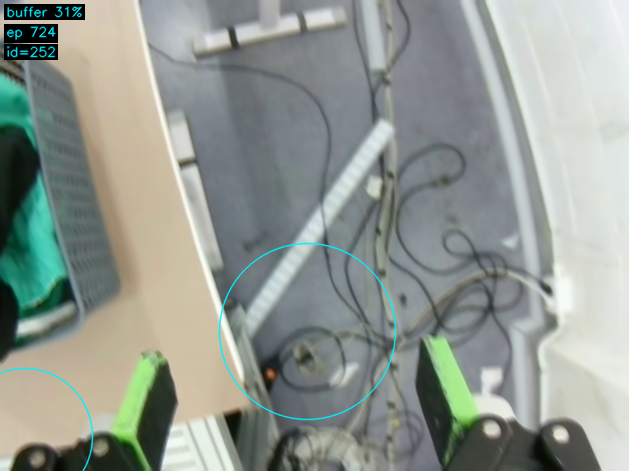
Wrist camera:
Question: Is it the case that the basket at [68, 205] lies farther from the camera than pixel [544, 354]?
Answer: No.

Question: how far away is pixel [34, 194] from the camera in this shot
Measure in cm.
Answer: That's 32.2 cm.

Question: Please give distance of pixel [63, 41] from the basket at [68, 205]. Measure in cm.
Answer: I get 24.4 cm.

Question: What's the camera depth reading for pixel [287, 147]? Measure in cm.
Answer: That's 135.9 cm.

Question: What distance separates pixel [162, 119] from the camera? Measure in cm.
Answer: About 45.7 cm from the camera.

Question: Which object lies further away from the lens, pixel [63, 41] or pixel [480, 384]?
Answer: Pixel [480, 384], I'd say.

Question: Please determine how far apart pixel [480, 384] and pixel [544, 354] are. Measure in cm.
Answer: 26.2 cm or so.

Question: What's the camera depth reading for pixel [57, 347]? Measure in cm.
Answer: Roughly 45.7 cm from the viewpoint.

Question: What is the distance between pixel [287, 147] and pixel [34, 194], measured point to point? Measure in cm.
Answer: About 107.6 cm, straight-line.

